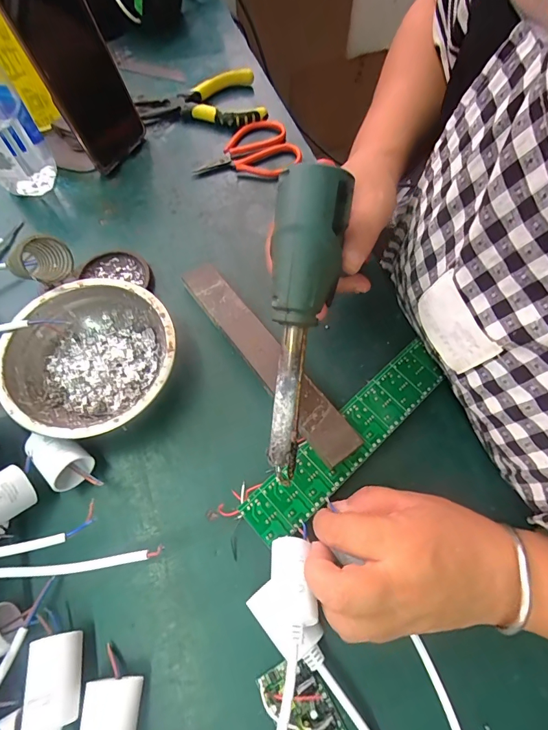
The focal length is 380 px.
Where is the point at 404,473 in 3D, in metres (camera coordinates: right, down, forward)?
(0.102, 0.084, 0.295)

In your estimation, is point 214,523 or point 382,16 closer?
point 214,523

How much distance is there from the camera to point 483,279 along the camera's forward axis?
0.691 ft

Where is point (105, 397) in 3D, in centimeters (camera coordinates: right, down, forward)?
(-13.1, 2.5, 29.5)

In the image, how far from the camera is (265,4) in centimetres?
64.2

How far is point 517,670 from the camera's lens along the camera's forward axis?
0.246 m

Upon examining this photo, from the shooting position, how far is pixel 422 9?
30.1 centimetres

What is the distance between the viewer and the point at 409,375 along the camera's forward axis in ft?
1.004

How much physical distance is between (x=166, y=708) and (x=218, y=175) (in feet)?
1.459

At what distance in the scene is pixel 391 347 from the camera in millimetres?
330

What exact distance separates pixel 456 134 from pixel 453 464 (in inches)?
8.99

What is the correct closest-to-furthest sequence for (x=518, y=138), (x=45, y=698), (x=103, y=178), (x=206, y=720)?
(x=518, y=138), (x=45, y=698), (x=206, y=720), (x=103, y=178)

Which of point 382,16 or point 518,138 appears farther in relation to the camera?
point 382,16

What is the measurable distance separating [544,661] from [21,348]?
1.409 feet

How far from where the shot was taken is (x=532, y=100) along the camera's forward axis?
0.174m

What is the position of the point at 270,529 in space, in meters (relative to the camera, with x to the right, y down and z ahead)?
(-0.002, 0.112, 0.259)

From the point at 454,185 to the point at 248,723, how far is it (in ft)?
1.131

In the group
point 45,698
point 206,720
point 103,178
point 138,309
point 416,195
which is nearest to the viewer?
point 45,698

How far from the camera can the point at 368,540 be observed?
0.215 meters

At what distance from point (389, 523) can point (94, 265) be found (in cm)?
32.8

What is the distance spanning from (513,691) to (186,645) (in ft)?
0.688

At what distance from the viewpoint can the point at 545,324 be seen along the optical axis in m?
0.189
